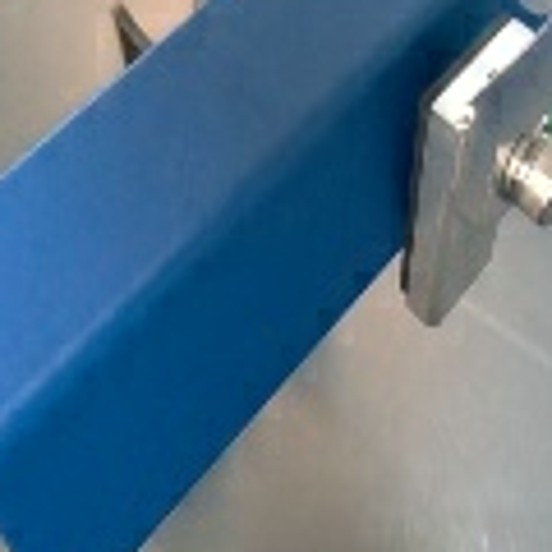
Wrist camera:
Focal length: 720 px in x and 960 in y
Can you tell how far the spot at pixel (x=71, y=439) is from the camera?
around 9.4 centimeters
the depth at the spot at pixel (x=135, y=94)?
around 10.9 centimeters
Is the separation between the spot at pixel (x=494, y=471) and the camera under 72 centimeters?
yes
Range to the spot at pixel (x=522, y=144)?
around 10.9 centimeters
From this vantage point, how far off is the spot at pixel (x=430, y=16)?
around 11.2 centimeters
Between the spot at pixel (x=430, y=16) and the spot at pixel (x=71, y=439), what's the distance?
around 7.1 centimeters
